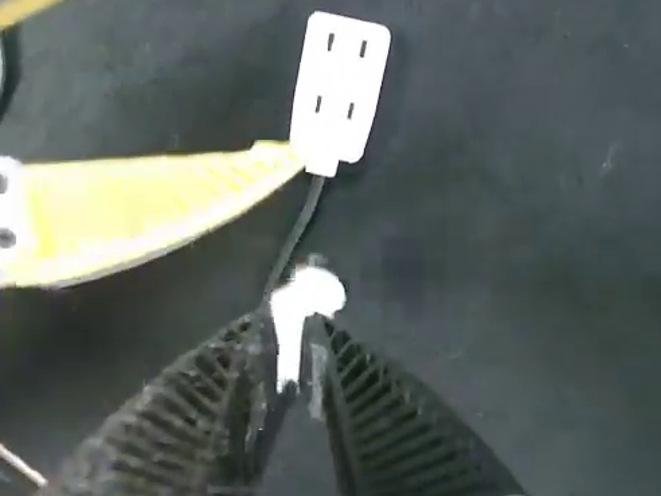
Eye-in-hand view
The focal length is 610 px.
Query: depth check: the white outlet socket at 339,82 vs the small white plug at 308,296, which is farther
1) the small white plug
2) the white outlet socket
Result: 2
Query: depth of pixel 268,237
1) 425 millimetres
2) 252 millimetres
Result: 2
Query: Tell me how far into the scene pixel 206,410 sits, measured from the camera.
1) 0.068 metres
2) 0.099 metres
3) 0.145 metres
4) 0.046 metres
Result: 2
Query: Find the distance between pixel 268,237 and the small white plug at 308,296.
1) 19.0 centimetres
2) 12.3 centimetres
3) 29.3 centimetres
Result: 2
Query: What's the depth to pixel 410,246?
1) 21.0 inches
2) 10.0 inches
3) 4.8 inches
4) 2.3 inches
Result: 2
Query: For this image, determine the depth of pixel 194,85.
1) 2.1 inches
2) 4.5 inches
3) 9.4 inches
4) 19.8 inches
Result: 3
